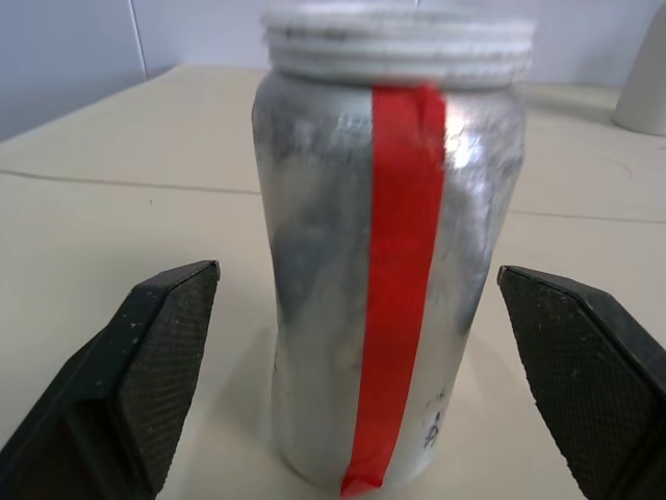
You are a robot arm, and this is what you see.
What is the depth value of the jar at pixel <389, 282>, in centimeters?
approximately 6.7 cm

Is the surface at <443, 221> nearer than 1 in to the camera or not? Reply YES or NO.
NO

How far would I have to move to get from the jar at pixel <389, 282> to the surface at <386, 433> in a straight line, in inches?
approximately 1.6 in

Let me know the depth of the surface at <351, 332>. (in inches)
approximately 2.8 in

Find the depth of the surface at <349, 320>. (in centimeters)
approximately 7.1 cm

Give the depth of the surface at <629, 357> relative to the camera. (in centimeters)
approximately 6.0 cm

